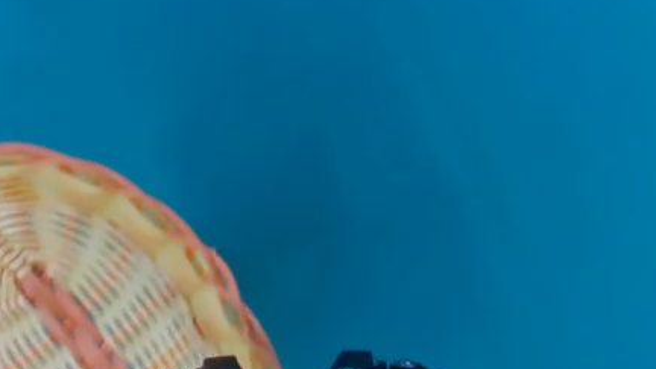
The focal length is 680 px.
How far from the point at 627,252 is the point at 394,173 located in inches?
5.92

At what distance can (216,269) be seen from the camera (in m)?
0.28

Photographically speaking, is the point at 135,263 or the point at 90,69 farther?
the point at 90,69

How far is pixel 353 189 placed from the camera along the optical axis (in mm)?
419

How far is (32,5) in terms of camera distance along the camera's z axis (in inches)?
16.02

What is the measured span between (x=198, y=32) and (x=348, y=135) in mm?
111

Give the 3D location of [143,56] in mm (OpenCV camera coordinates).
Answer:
(-112, -77, 411)

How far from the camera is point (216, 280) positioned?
279 millimetres

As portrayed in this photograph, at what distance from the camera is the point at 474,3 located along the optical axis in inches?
16.72

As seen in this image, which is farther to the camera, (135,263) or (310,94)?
(310,94)

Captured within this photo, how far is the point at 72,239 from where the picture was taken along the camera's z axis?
291mm

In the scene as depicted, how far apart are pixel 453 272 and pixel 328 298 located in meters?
0.08

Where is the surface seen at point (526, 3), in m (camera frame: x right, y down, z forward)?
(0.121, -0.110, 0.427)

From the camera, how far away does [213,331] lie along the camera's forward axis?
0.964ft

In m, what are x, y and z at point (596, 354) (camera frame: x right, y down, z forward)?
(0.163, 0.103, 0.427)

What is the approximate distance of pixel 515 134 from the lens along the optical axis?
0.42 metres

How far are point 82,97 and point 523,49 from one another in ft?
0.88

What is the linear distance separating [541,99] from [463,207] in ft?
0.27

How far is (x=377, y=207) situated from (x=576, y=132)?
0.425 ft

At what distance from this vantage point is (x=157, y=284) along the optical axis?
29.8cm
